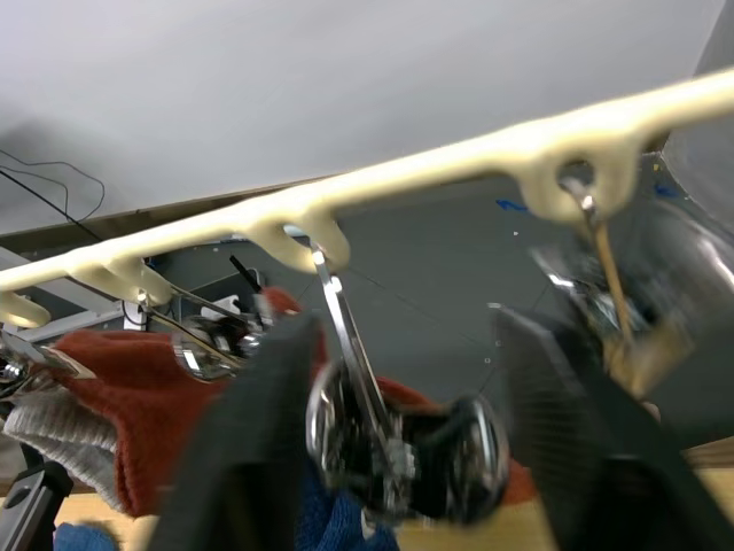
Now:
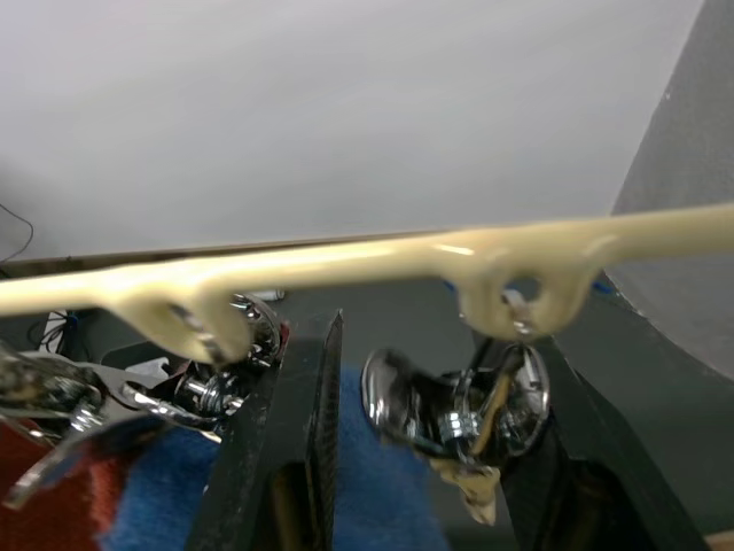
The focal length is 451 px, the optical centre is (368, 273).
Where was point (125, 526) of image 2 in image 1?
moved
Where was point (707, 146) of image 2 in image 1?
out of view
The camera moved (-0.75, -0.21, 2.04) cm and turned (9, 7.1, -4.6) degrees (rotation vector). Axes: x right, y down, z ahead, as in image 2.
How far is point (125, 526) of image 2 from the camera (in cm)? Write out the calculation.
Match in image 1: it moved, so can't triangulate
Estimated depth ≈ 7.8 cm
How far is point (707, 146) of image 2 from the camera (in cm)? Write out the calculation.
Match in image 1: out of view, so can't triangulate
Estimated depth ≈ 70.8 cm
